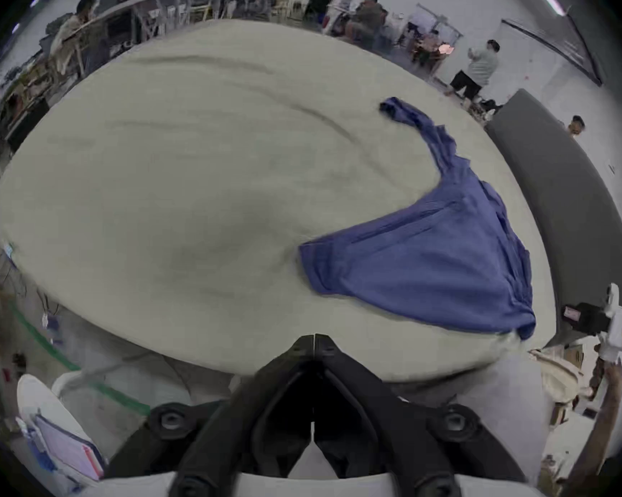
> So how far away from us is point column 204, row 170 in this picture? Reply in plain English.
That's 20 cm.
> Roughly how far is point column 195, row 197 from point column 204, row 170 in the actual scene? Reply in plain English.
Close to 4 cm.
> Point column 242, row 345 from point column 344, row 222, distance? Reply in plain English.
Roughly 16 cm.
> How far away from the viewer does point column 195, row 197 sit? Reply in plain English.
The depth is 19 cm.
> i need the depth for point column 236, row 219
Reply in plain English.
It's 19 cm away.
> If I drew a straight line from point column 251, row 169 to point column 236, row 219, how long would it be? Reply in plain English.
Looks like 7 cm.
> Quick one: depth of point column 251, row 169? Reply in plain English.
Point column 251, row 169 sits about 22 cm away.
